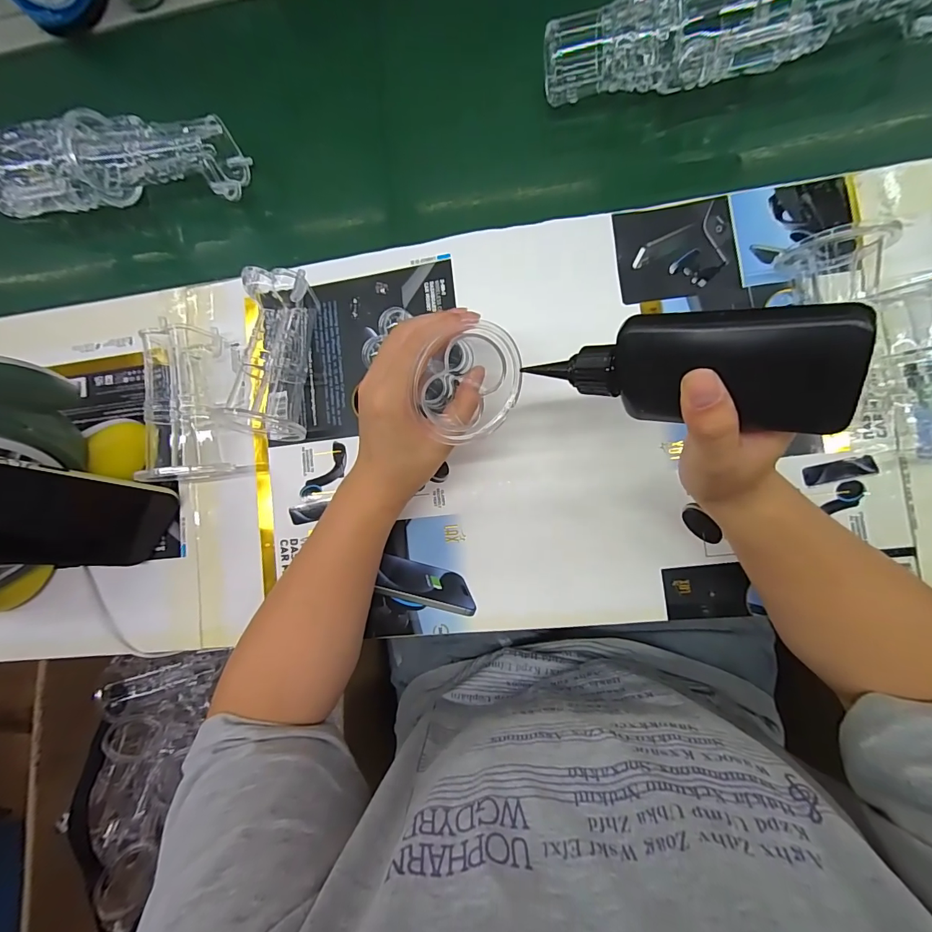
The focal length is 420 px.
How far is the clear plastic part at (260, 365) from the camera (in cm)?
35.9
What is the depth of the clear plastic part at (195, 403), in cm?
36.4
